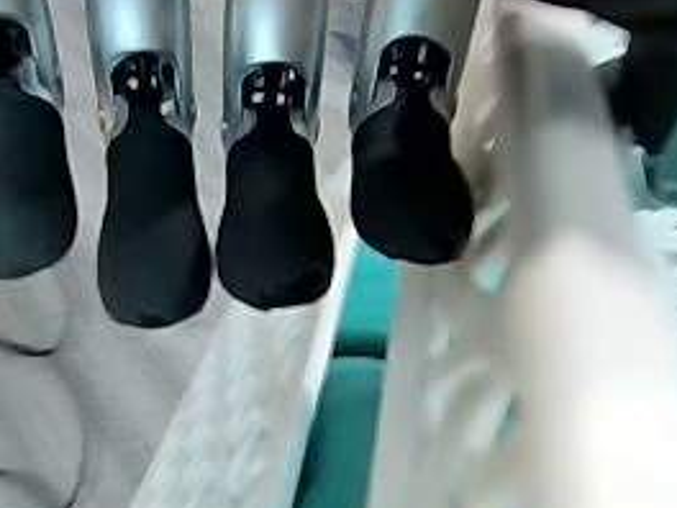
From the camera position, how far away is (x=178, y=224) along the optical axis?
0.380ft

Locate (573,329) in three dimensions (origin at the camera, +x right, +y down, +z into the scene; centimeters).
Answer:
(2.3, 0.7, 8.8)

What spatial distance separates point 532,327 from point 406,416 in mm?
26

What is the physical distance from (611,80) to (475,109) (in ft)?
0.076

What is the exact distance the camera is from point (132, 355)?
87.5 cm

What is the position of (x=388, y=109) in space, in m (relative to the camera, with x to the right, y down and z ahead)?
(0.007, -0.020, 0.109)

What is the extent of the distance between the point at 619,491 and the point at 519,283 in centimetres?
2.7

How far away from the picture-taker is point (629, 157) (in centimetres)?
11.5

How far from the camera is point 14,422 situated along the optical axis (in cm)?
73.0

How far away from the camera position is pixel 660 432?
0.079 metres

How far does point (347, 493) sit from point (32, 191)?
0.240 ft

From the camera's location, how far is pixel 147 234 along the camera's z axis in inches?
4.49

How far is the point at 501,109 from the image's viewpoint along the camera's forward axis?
0.117m

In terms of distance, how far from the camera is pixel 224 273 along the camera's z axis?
0.113 m

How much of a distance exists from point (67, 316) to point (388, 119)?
803 mm

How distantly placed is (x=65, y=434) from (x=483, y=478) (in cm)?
74.4

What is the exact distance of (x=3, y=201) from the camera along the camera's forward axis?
10.4 centimetres

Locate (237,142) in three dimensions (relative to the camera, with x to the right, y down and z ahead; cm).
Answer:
(-1.5, -1.7, 11.8)
